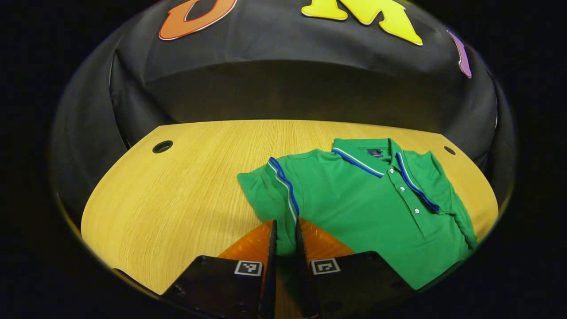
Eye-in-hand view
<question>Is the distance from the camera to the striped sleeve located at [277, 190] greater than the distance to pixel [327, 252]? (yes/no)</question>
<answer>yes</answer>
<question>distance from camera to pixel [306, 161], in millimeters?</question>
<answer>192</answer>
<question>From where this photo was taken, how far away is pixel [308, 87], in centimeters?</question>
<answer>25.2</answer>
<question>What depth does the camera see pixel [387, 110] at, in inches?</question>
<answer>10.9</answer>
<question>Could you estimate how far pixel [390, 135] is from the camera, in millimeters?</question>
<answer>289</answer>
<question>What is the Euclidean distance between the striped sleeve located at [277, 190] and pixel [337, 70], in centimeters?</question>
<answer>28.6</answer>
